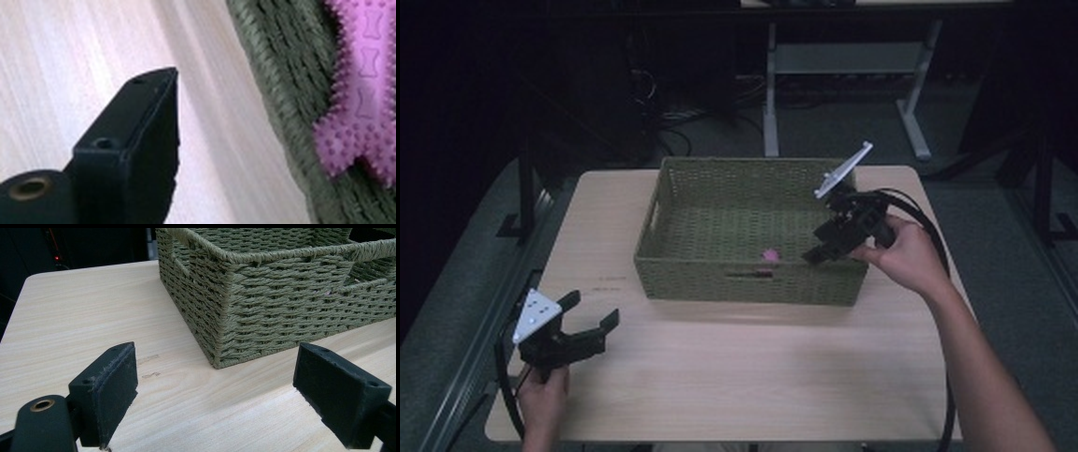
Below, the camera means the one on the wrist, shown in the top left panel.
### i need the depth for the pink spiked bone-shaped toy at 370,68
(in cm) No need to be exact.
The depth is 22 cm.

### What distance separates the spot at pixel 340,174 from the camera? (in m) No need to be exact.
0.24 m or so.

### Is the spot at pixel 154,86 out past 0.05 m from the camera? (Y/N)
Y.

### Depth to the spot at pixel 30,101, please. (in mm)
Somewhere near 299 mm.

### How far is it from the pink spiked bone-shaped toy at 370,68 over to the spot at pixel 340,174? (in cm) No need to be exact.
roughly 6 cm

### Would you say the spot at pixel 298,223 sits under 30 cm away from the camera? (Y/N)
Y.

